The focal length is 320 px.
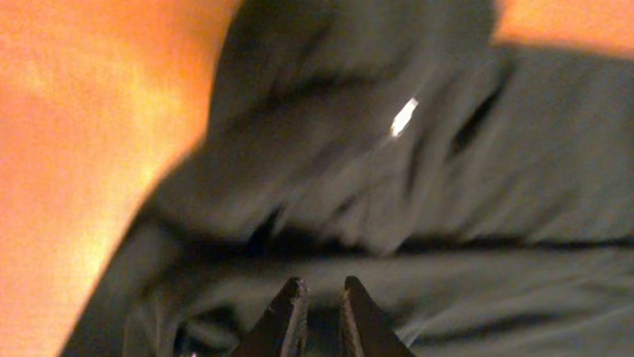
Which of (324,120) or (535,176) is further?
(535,176)

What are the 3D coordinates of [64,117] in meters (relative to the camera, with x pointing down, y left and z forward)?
(-0.036, 0.151, 0.188)

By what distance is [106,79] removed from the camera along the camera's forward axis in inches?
7.60

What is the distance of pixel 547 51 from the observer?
28.5 cm

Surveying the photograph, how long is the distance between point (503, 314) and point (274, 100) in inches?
10.74

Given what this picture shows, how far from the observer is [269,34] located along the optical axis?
0.218m

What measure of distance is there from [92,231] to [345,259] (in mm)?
168

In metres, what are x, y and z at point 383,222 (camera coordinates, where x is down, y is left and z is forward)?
(0.034, -0.050, 0.250)

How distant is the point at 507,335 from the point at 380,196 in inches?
7.25

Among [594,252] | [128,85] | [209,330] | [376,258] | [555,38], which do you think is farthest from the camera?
[594,252]

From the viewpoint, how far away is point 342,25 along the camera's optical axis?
23.2cm

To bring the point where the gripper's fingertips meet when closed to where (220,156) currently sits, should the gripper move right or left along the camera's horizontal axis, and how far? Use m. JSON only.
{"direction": "left", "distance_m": 0.065}

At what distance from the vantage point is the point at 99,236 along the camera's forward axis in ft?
0.645

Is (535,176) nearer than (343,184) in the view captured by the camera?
No

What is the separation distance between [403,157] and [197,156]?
0.151m

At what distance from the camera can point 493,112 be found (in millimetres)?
273

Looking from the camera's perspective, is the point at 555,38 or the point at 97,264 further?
the point at 555,38

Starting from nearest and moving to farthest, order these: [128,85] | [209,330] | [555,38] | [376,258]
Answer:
[128,85] → [209,330] → [376,258] → [555,38]

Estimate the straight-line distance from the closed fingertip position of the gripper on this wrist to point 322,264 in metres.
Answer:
0.145

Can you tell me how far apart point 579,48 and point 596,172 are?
0.119 metres

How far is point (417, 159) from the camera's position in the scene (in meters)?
0.255

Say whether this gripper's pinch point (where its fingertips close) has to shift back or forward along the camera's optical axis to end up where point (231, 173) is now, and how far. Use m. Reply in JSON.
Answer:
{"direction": "forward", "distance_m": 0.121}

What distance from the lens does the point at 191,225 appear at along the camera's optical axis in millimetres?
211

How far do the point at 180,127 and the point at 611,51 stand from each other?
39.4 cm

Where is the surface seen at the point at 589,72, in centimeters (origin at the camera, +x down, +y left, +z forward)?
(-10.0, -25.5, 30.1)

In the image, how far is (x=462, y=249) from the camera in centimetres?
27.2

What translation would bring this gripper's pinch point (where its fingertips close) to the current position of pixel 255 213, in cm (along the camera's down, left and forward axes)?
(-1.0, 4.4, 12.7)
